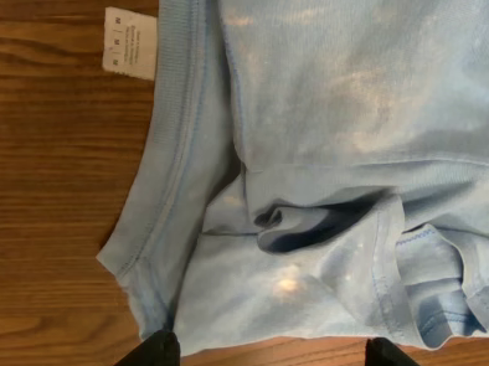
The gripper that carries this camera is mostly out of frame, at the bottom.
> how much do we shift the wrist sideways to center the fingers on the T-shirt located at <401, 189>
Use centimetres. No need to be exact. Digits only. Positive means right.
6
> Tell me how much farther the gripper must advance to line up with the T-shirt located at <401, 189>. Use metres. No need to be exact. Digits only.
0.12
